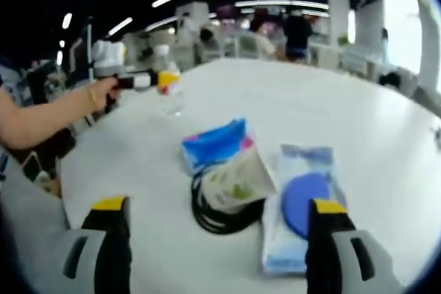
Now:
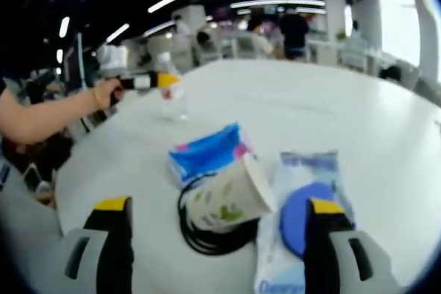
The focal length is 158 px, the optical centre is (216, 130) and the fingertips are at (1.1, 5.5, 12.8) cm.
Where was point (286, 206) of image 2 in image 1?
[287, 191]
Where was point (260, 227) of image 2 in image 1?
[265, 208]
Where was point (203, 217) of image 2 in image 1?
[217, 196]
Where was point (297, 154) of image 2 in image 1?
[296, 148]
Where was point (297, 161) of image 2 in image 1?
[296, 153]
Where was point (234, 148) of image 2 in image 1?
[241, 139]
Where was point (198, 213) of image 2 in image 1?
[213, 192]
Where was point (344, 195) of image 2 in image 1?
[338, 185]
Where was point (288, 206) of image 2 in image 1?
[289, 191]
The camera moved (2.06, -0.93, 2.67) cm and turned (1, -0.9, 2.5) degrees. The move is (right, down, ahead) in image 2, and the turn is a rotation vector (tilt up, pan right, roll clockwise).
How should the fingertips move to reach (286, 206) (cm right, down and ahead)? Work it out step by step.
Match in image 1: (287, 191)
Lens distortion: too large to triangulate
Depth ≈ 16.3 cm
Right of the camera ≈ 8.5 cm
Down from the camera ≈ 9.2 cm
Offset = (right, down, depth) − fingertips = (8.5, 9.2, 16.3) − (1.1, 5.5, 12.8) = (7.4, 3.7, 3.5) cm
Is that point where the fingertips would close? no
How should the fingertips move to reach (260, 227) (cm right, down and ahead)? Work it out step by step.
Match in image 1: (265, 208)
Lens distortion: too large to triangulate
Depth ≈ 14.5 cm
Right of the camera ≈ 4.8 cm
Down from the camera ≈ 10.6 cm
Offset = (right, down, depth) − fingertips = (4.8, 10.6, 14.5) − (1.1, 5.5, 12.8) = (3.7, 5.1, 1.7) cm
Is that point where the fingertips would close? no
